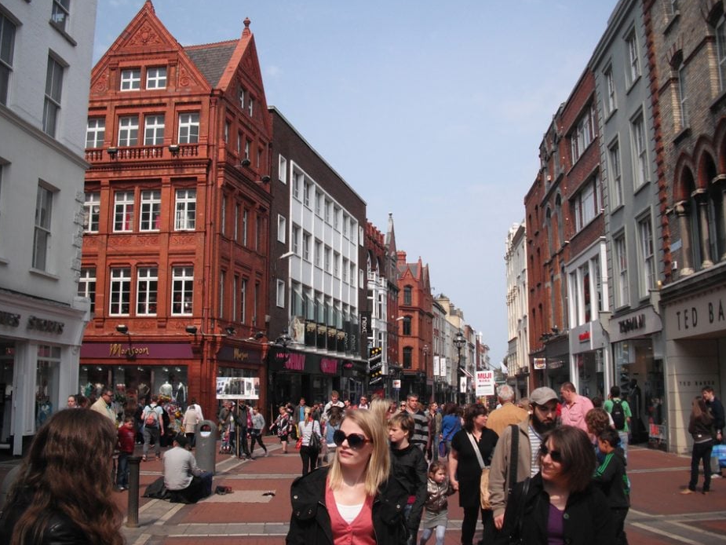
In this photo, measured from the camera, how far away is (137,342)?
3155 cm

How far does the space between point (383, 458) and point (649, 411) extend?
21340 millimetres

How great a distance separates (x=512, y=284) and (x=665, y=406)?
37.1m

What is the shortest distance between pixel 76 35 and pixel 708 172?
17213 mm

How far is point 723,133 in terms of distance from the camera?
17.3 meters

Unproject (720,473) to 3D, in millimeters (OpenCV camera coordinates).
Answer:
(7518, 4229, 14967)

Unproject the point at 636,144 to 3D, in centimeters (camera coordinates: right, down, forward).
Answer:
(908, -426, 2375)

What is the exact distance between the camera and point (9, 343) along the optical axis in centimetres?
1741

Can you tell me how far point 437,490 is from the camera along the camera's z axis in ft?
27.1

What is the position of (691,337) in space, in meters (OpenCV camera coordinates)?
(8.93, 1.76, 19.36)

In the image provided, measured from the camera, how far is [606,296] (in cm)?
2701

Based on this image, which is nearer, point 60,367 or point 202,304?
point 60,367

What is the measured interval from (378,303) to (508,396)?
58.5 metres

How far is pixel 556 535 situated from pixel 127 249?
30902 millimetres

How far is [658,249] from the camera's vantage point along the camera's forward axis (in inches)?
845

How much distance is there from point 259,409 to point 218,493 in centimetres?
2165

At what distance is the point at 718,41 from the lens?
17783 millimetres

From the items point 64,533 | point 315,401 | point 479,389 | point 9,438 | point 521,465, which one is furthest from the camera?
point 315,401

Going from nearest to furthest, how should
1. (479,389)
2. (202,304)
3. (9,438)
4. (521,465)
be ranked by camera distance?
1. (521,465)
2. (9,438)
3. (479,389)
4. (202,304)

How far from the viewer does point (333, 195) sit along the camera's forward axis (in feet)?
169

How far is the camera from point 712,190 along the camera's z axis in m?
18.4

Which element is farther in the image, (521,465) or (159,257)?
(159,257)
